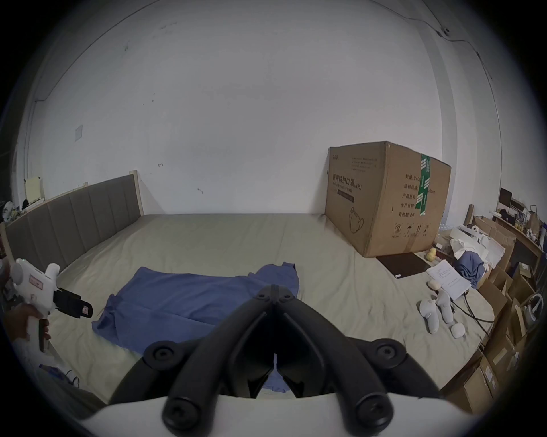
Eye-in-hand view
Input: Not the pixel distance, the real one: how far is the spot at (x=164, y=107) from the spot at (x=278, y=243)?
A. 2212 millimetres
B. 1280 millimetres
C. 3823 millimetres
D. 741 millimetres
Output: B
Input: Using depth, how far is the spot at (x=328, y=124) from the spot at (x=176, y=149)?
A. 5078 millimetres
B. 1112 millimetres
C. 10851 millimetres
D. 2376 millimetres
Output: B
Input: Checking: how far is the spot at (x=176, y=149) from my camera right now?
A. 983 millimetres
B. 125 millimetres
C. 495 millimetres
D. 249 millimetres
Output: A
Input: Please tell me whether the spot at (x=278, y=243) or the spot at (x=328, y=124) is farther from the camera.
A. the spot at (x=278, y=243)
B. the spot at (x=328, y=124)
Output: B
Input: the camera and the spot at (x=252, y=267) less than 280 millimetres apart?
A. Yes
B. No
Output: B
